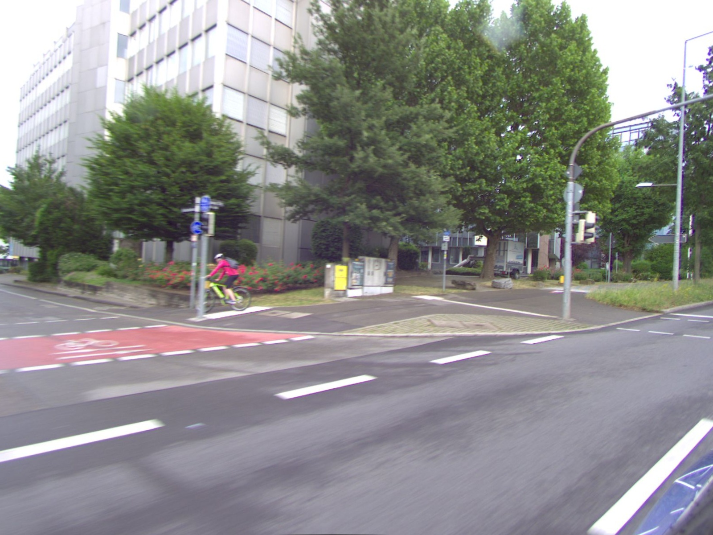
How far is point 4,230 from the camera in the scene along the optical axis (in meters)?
28.9

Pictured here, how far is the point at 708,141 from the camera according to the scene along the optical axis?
23.7m

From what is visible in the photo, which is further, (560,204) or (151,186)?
(560,204)

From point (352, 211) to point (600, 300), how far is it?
33.9ft

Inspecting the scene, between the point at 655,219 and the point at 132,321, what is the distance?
146 feet

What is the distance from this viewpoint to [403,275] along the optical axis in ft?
88.9

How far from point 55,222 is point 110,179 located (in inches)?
446

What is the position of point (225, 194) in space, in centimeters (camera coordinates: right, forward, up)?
(-562, 1860, 300)

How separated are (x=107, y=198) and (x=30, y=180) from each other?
1661 centimetres

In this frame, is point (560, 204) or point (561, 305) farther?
point (560, 204)

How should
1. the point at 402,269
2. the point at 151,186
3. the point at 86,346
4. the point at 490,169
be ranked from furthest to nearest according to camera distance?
the point at 402,269 → the point at 490,169 → the point at 151,186 → the point at 86,346

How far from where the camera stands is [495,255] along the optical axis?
2817 cm

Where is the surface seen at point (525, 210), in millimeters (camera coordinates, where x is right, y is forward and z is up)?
(9347, 25026, 3044)

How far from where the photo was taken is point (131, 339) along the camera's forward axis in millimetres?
8955

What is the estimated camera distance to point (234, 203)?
18382 millimetres

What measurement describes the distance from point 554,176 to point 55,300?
24.8m

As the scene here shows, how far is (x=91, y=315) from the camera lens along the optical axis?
44.4 feet

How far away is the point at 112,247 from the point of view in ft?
91.9

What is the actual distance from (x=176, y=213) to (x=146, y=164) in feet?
6.86

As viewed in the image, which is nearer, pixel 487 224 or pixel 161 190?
pixel 161 190

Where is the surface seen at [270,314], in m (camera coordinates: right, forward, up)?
(-2.41, 12.29, -1.26)

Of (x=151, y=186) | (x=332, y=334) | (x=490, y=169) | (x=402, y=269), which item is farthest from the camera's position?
(x=402, y=269)

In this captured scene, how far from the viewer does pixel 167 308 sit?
1512 cm
